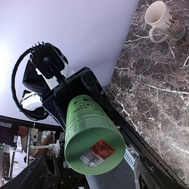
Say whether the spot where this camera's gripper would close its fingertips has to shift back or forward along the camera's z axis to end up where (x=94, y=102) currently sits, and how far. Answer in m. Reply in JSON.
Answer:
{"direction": "forward", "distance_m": 0.071}

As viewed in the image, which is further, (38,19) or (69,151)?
(38,19)

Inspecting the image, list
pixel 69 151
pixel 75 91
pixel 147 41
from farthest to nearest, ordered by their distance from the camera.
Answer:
pixel 147 41
pixel 75 91
pixel 69 151

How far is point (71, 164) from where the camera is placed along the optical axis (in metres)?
0.097

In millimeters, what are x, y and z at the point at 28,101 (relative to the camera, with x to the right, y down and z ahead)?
(-239, 25, 446)

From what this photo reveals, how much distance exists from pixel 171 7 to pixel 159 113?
45.0cm

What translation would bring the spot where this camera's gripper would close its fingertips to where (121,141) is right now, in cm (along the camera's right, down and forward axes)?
(2.3, -1.5, 0.6)

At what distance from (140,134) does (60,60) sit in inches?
16.91

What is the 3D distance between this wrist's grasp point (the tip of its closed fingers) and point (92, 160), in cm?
0.6

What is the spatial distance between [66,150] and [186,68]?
43.6cm

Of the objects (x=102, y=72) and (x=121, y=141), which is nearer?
(x=121, y=141)

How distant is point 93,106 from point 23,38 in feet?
2.124

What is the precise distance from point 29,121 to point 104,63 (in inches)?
22.97

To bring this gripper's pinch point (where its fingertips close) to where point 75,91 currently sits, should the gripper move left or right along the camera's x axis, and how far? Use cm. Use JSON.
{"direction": "left", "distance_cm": 2.9}

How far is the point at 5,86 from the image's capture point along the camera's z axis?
0.637 m

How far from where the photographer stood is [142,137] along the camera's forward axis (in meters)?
0.481

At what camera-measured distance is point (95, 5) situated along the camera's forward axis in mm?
640

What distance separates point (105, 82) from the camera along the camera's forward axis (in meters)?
0.840

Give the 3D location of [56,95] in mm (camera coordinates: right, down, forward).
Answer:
(-61, 2, 212)

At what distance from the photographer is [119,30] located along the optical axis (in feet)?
2.415

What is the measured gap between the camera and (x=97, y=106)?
0.147m

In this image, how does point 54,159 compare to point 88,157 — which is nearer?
point 88,157

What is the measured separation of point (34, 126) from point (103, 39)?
0.668 metres

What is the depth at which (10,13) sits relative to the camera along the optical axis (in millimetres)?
507

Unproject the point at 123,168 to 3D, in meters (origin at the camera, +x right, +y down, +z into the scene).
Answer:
(0.127, 0.318, 0.514)

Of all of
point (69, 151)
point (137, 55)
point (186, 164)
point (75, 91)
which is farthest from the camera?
point (137, 55)

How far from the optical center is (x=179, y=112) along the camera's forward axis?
1.188 feet
